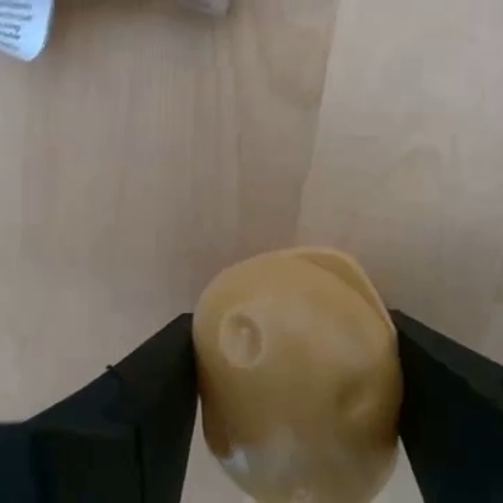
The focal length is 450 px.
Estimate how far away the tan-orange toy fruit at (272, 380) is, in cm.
8.6
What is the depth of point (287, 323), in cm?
8.0
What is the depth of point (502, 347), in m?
0.105
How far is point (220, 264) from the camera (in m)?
0.118
